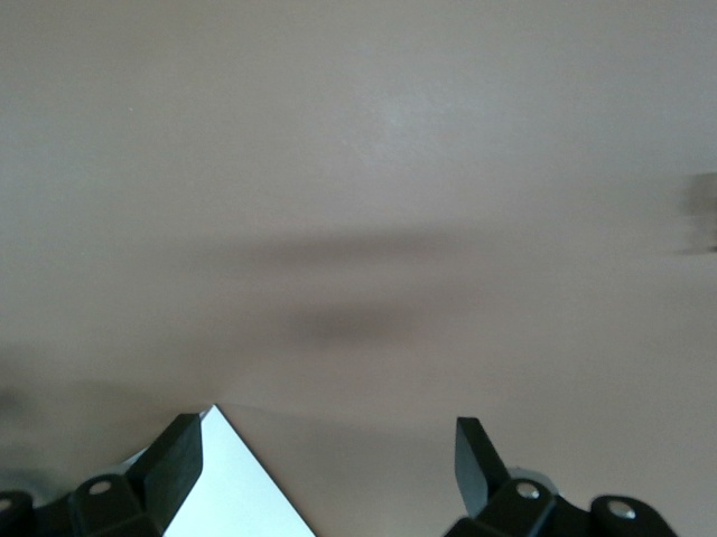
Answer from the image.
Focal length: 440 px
- Estimate the camera's range to the spot at (x=262, y=429). No need to be exact. Tell me briefly.
- 50cm from the camera.
- The spot at (x=599, y=55) to the spot at (x=622, y=430), how far? No need to be exact. Answer in a sentence.
- It comes to 40cm.
- How far is the spot at (x=335, y=220) from where the picture was taken? No need to be exact. Tell me briefly.
- Roughly 45cm.
- how far away is the spot at (x=335, y=220) from the spot at (x=94, y=78)
No need to be exact. Answer in a sentence.
- That's roughly 28cm.
